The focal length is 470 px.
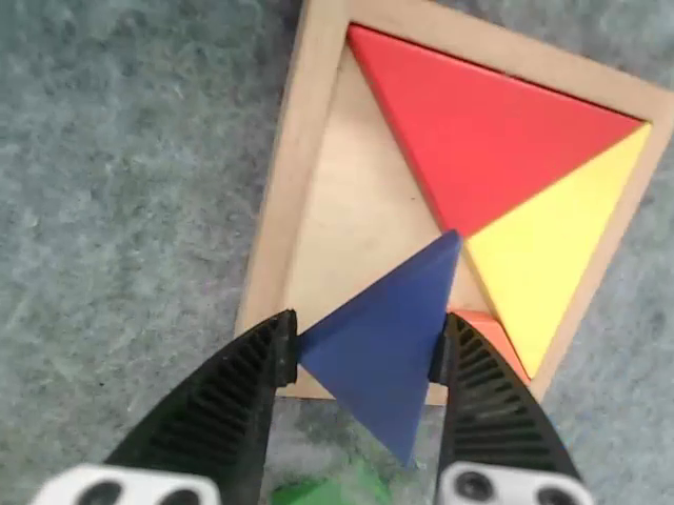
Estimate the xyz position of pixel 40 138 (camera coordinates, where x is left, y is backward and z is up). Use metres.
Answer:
(0.075, -0.116, 0.028)

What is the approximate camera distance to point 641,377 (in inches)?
8.36

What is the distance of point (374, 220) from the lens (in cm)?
14.6

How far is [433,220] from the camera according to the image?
0.496ft

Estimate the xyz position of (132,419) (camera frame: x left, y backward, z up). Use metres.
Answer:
(0.069, -0.153, -0.053)

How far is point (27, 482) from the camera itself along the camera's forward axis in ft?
0.498

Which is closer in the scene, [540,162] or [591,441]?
[540,162]

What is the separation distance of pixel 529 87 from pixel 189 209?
0.100 meters

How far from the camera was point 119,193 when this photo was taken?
0.412 feet

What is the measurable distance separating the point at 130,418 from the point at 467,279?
0.119 meters

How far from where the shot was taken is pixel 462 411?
0.303ft

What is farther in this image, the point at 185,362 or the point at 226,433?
the point at 185,362

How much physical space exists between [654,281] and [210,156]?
0.176 meters

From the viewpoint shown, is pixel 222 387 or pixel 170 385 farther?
pixel 170 385

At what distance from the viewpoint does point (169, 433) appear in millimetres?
83

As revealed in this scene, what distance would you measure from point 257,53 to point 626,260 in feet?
0.502

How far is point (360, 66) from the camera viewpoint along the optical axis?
12.4 centimetres

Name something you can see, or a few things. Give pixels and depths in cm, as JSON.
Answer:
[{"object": "blue triangle", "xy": [379, 363], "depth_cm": 12.6}, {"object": "tray", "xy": [305, 180], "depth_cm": 12.7}]
